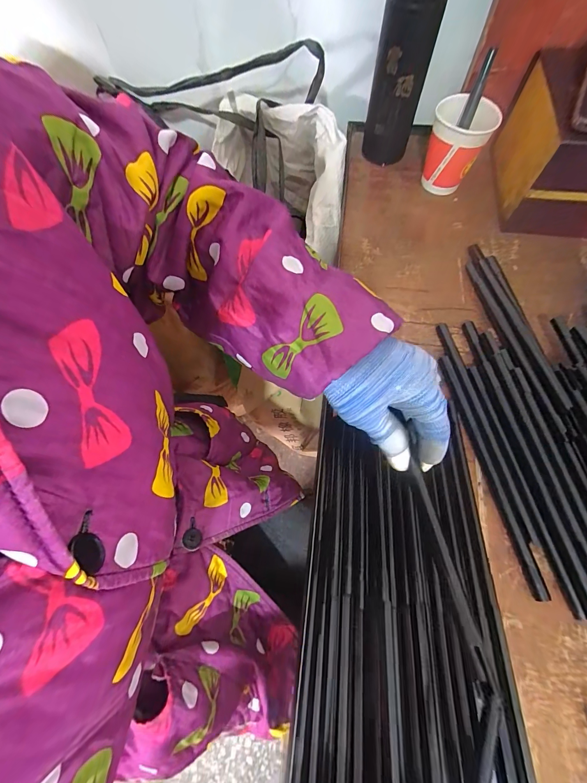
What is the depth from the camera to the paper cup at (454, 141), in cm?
42.2
